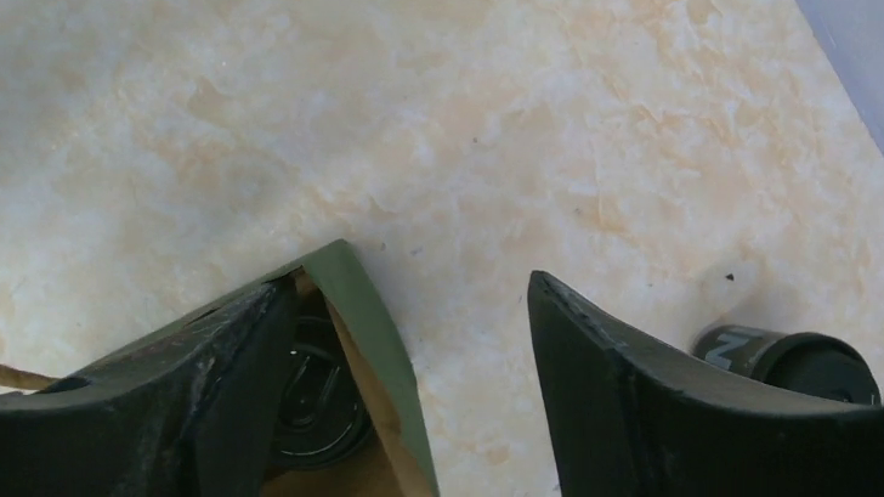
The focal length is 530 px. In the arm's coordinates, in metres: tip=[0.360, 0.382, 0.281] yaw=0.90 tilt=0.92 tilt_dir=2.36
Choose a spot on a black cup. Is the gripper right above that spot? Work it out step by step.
Black cup: at (804, 361)
Spot straight below the gripper: (371, 250)
Offset right in the picture ≈ 0.274 m
Offset up in the picture ≈ -0.070 m
Picture right, in the arm's axes = (cos(yaw), sin(yaw)) = (cos(0.90), sin(0.90)) = (0.622, 0.783)
Picture up, in the arm's axes = (-sin(yaw), cos(yaw)) = (-0.783, 0.622)
Move = offset right × picture right + offset up × picture up = 0.274 × (0.622, 0.783) + (-0.070) × (-0.783, 0.622) = (0.225, 0.171) m
Target = tip + move = (0.360, 0.382) + (0.225, 0.171) = (0.585, 0.553) m
Distance to move = √(0.225² + 0.171²) = 0.283 m
Lined up (within 0.02 m)? 0.283 ≥ 0.02, so no
